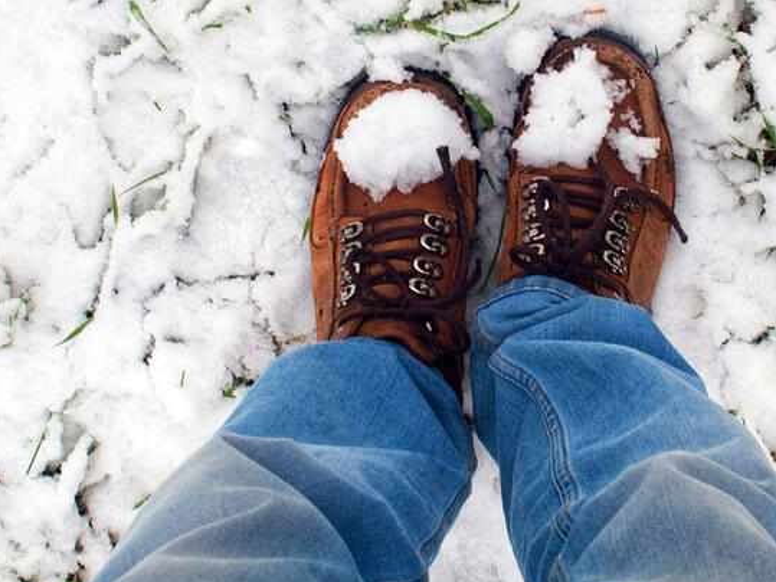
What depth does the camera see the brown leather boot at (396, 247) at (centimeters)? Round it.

~72 cm

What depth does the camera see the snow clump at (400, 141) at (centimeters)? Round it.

~70 cm

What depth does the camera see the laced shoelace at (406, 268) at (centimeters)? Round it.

~71 cm

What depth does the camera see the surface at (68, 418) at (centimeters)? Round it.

~74 cm

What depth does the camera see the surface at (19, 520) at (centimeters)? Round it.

~75 cm

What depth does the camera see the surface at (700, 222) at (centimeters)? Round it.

~72 cm

